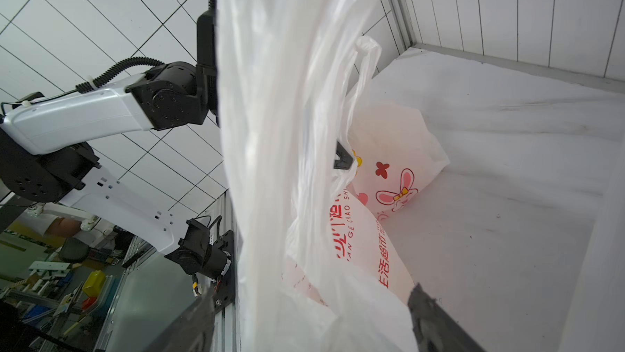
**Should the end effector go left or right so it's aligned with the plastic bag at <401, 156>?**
Right.

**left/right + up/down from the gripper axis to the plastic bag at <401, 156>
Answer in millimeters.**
Right: 140 millimetres; down: 53 millimetres.

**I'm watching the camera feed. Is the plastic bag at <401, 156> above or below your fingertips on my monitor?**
Above.

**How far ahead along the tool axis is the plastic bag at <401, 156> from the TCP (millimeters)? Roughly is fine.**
274 millimetres.

